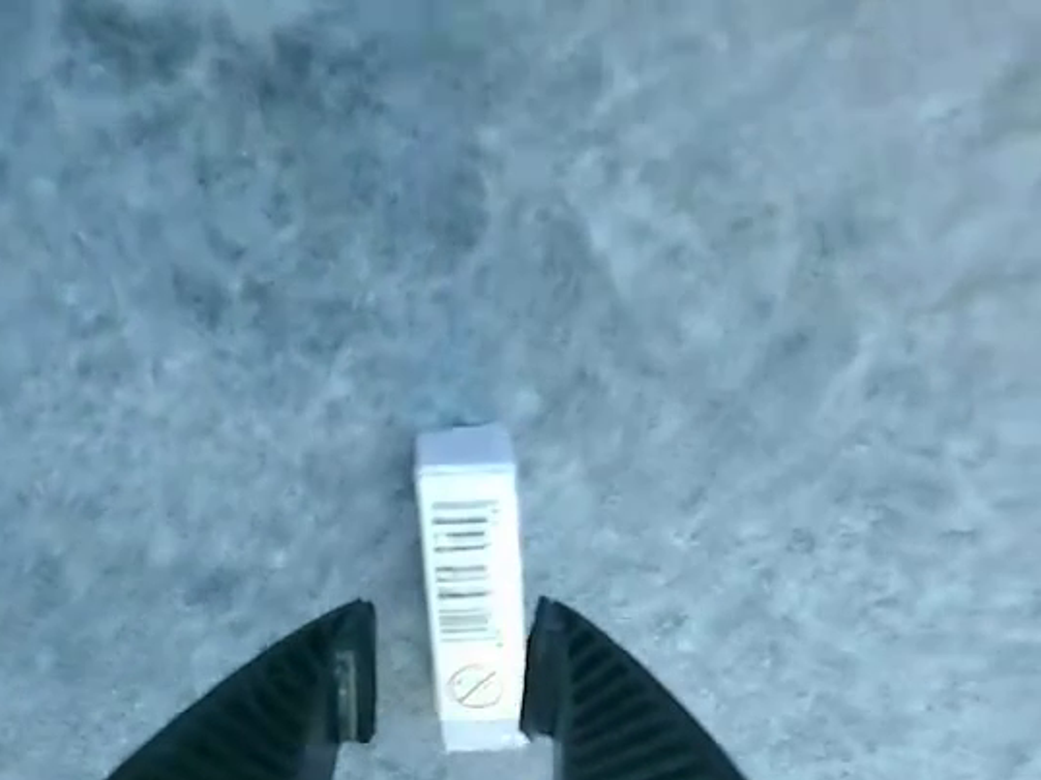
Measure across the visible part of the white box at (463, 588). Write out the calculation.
Real size: about 1.6 cm
Opposite edges: (425, 592), (524, 584)
Size in the image = sqrt((524 - 425)^2 + (592 - 584)^2) = 99 px
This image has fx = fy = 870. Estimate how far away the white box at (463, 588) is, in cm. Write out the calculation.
Distance = focal length * real size / size in the image = 870 * 1.6 / 99 = 14.1 cm
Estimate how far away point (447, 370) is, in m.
0.142
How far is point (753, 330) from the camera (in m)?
0.139
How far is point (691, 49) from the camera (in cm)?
12.3
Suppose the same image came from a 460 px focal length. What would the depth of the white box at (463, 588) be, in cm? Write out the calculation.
Distance = focal length * real size / size in the image = 460 * 1.6 / 99 = 7.4 cm
